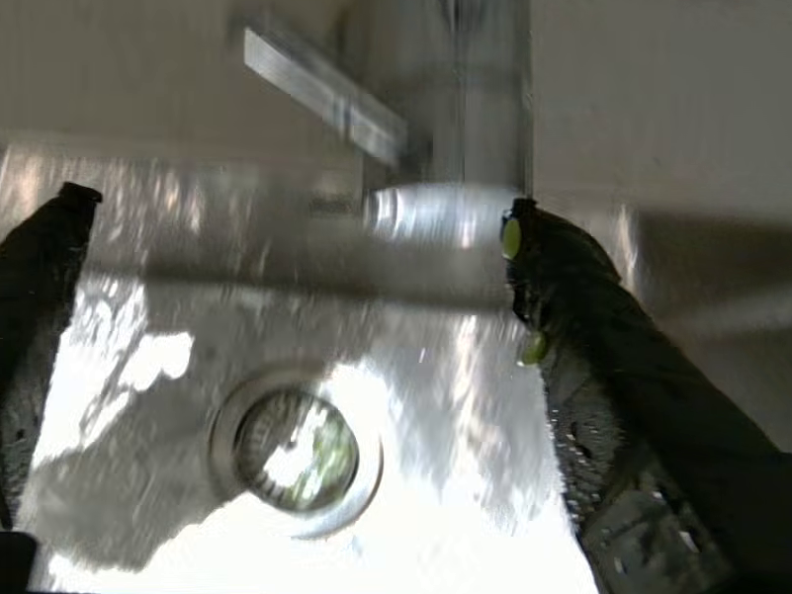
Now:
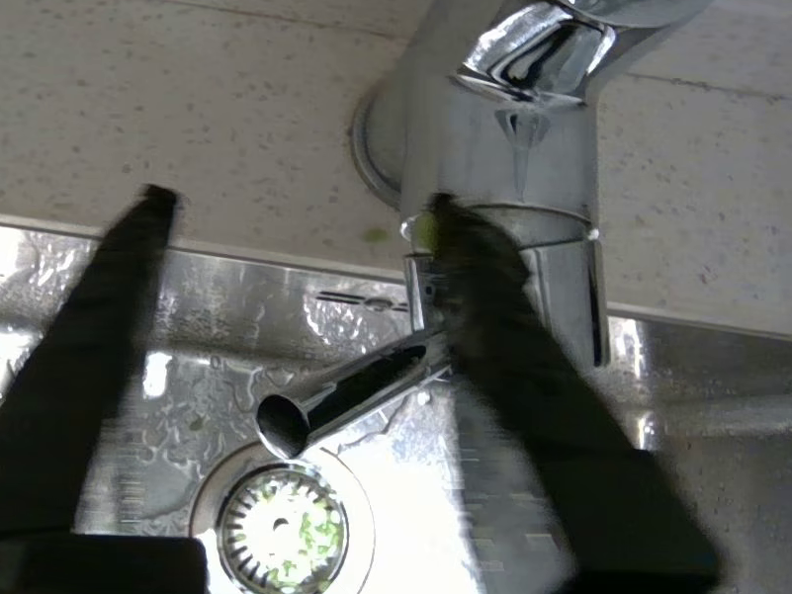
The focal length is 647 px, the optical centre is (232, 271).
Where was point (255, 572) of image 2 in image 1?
[272, 490]
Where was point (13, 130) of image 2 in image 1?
[29, 61]
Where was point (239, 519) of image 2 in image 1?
[255, 439]
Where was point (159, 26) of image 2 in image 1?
out of view
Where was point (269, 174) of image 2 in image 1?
[259, 89]
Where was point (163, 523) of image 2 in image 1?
[184, 445]
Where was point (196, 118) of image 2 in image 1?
[191, 42]
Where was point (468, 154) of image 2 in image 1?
[421, 37]
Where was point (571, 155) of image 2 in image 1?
[509, 30]
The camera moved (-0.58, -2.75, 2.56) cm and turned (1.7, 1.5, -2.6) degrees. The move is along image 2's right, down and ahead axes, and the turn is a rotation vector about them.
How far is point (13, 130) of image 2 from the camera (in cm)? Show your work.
Same point in image 1: (29, 61)
Lens distortion: small
Corrected for the turn = (29, 61) rotated by (-1.7, -1.5, 2.6) degrees = (22, 71)
Parallax in y = 71 − 130 = -59 px
Pixels from centre = 71 − 271 = -200 px
Depth = (focal length × move down − pixels from centre × move ahead) ÷ parallax = (647 × (-2.75) − (-200) × 2.56) ÷ (-59) = (-1779.25 − (-512)) ÷ (-59) = -1267.25 ÷ (-59) = 21.5 cm
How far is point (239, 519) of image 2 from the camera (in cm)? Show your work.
Same point in image 1: (255, 439)
Lens distortion: small
Corrected for the turn = (255, 439) rotated by (-1.7, -1.5, 2.6) degrees = (230, 460)
Parallax in y = 460 − 519 = -59 px
Pixels from centre = 460 − 271 = 189 px
Depth = (focal length × move down − pixels from centre × move ahead) ÷ parallax = (647 × (-2.75) − 189 × 2.56) ÷ (-59) = (-1779.25 − 483.84) ÷ (-59) = -2263.09 ÷ (-59) = 38.4 cm
